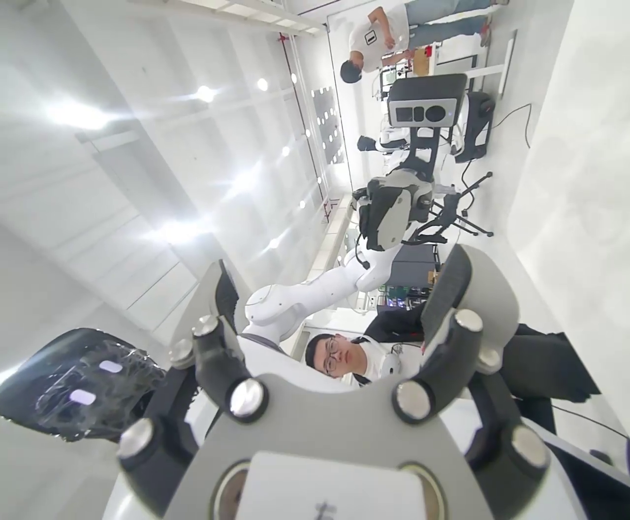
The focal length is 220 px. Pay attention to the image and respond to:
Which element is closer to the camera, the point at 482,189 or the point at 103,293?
the point at 482,189

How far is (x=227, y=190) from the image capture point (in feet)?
14.407

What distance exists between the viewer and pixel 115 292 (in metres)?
3.651

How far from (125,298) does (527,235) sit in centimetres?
523.2

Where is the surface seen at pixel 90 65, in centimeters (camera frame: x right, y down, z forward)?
(-339.4, -246.9, 302.5)

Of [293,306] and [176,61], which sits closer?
[293,306]

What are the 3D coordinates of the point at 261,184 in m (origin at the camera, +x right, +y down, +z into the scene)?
(-1.648, -1.336, 4.981)

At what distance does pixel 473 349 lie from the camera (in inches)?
2.60

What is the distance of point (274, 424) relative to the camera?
5.6 centimetres

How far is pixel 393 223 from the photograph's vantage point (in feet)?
0.657

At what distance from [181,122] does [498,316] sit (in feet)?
16.303

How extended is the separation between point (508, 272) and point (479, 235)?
81.9 cm

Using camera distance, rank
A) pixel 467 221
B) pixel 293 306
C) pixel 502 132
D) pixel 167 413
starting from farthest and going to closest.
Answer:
pixel 467 221
pixel 502 132
pixel 293 306
pixel 167 413

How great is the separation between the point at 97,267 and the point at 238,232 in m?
2.157

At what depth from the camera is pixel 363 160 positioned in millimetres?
5638

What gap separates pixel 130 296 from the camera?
379.3 cm

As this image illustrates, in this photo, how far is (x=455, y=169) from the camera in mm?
3130

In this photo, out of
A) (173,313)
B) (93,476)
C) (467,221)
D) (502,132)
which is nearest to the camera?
(502,132)

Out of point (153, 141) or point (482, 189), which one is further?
point (153, 141)

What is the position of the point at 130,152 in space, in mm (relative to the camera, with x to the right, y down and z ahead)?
(-3228, -1429, 3476)

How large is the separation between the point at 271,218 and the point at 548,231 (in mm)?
5251

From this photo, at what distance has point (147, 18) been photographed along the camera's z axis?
3.344m

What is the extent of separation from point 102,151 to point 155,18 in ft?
7.362
